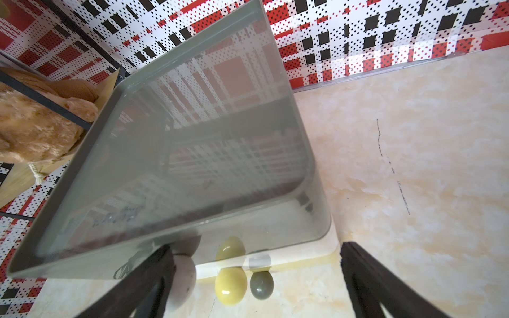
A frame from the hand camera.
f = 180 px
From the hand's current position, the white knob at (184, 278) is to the left.
